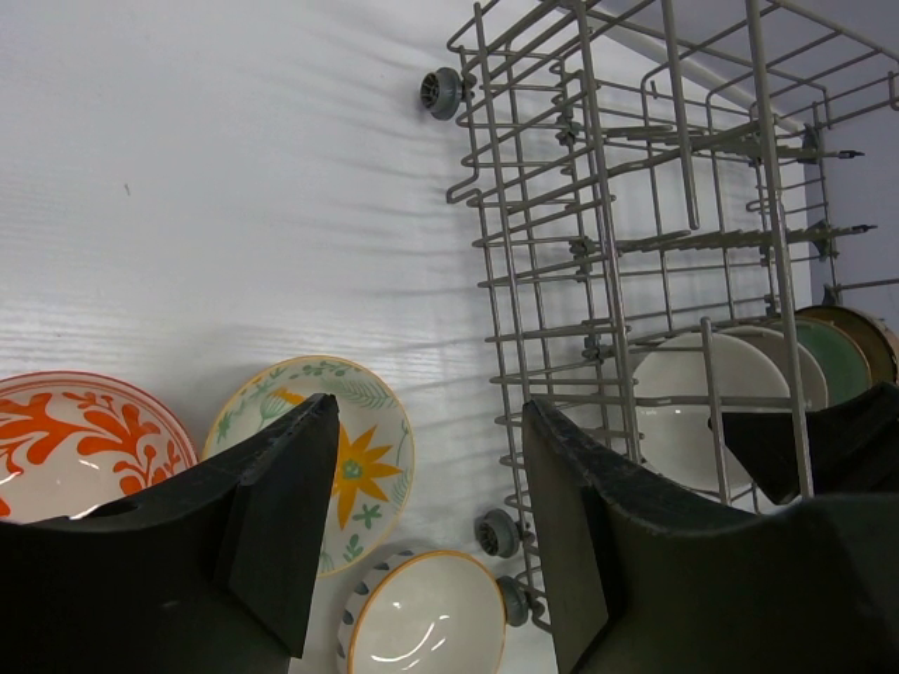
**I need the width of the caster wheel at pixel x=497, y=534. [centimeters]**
Around 3.1 cm

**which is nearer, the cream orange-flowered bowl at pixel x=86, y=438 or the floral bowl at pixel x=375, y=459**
The cream orange-flowered bowl

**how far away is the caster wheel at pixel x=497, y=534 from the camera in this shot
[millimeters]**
Around 399 mm

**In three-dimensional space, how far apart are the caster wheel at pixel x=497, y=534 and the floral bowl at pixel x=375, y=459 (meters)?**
Around 0.119 m

